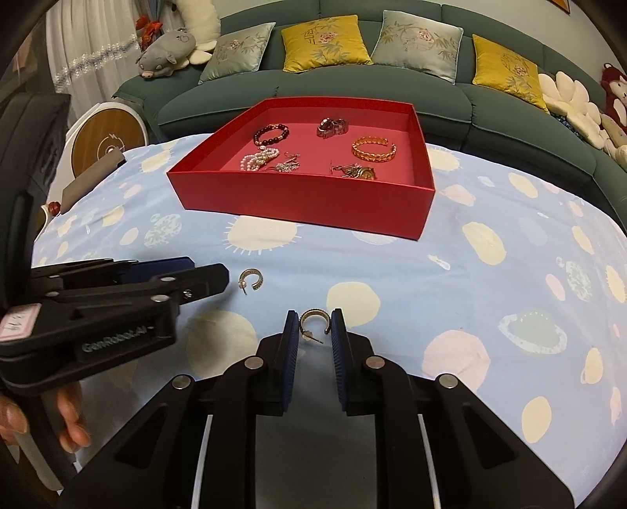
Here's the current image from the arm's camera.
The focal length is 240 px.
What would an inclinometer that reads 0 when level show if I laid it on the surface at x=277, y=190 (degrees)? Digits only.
89

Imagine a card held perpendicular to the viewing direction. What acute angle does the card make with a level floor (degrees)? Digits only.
39

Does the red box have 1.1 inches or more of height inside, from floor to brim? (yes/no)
yes

